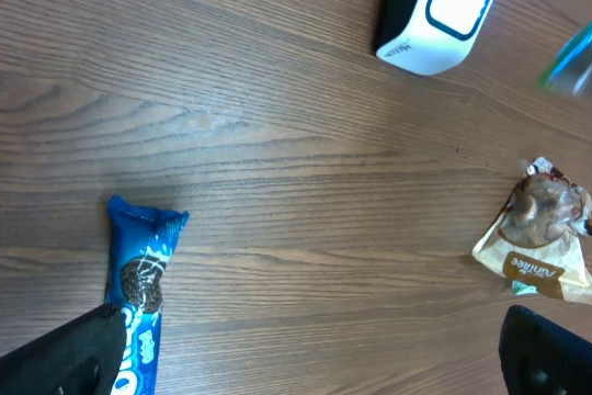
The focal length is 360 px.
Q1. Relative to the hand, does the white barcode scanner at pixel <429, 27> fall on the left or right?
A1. right

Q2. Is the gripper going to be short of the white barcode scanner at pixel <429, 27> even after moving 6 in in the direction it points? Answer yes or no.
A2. Yes

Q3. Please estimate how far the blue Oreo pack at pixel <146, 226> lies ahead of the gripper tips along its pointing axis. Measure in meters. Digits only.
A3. 0.164

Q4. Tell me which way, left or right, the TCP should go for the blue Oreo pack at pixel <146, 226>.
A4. left

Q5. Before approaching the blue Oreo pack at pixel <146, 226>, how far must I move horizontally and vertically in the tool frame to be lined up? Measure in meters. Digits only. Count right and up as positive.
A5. [-0.123, -0.067]

